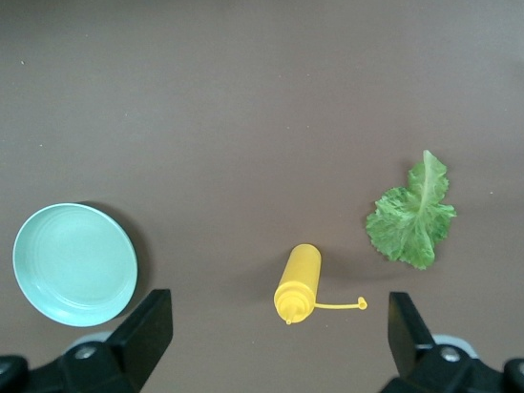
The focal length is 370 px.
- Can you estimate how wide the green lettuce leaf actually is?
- 5.3 in
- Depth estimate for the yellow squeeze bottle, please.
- 16.8 in
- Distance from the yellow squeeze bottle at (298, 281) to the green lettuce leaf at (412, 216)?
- 7.7 in
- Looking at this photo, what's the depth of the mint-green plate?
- 22.9 in
